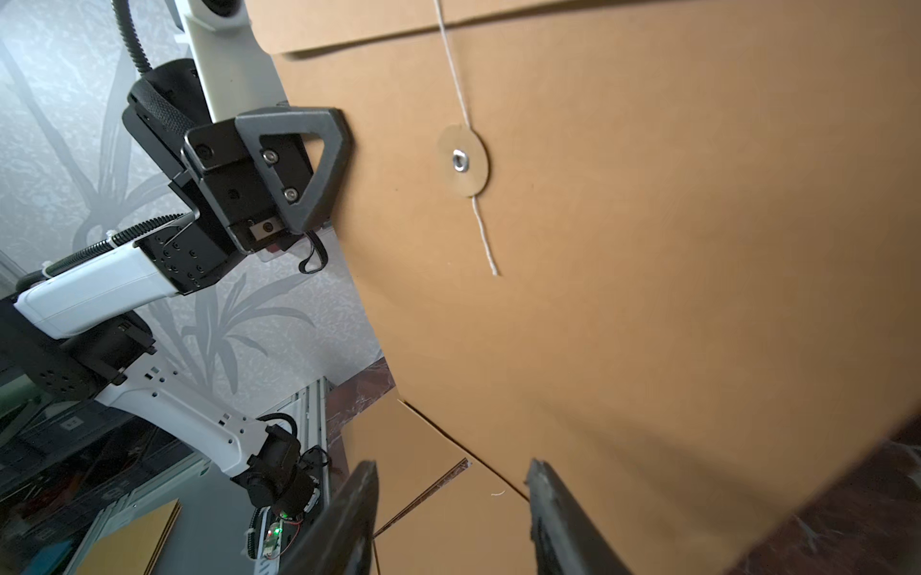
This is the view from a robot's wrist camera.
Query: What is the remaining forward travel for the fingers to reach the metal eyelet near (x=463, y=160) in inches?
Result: 2.3
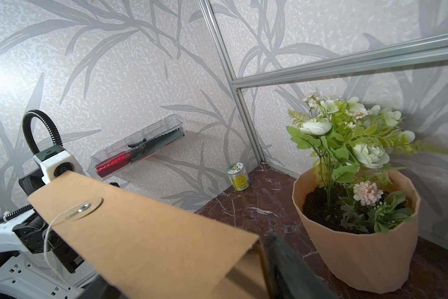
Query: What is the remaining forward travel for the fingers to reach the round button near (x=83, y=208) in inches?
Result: 1.2
